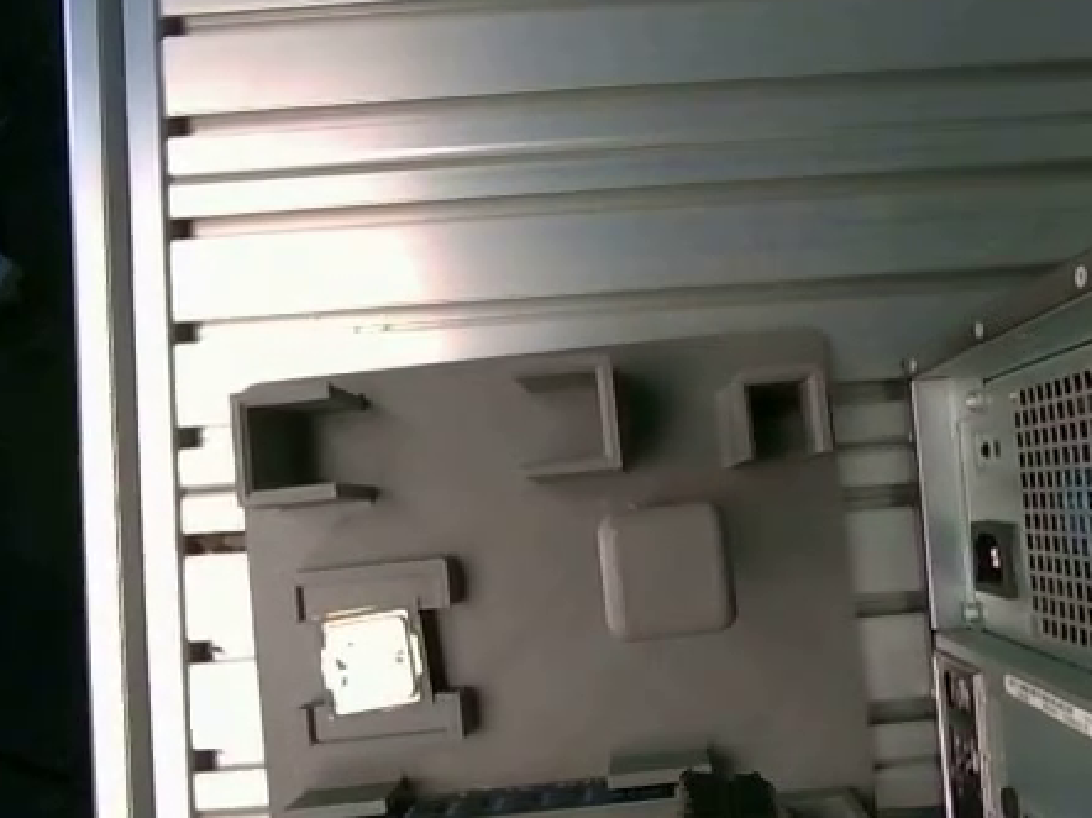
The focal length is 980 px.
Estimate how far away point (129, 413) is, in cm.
36.5
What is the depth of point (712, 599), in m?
0.217
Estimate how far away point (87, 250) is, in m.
0.365
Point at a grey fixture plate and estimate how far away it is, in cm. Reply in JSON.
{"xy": [690, 705], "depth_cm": 35.4}
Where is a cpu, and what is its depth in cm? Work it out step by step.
Pixel: (369, 661)
Opposite edges: (323, 668), (423, 652)
Size in pixels = √((423 − 323)² + (668 − 652)²) = 101 px
True size ≈ 3.5 cm
Distance from the camera = focal length × true size ÷ size in pixels = 980 × 3.5 ÷ 101 = 34.0 cm
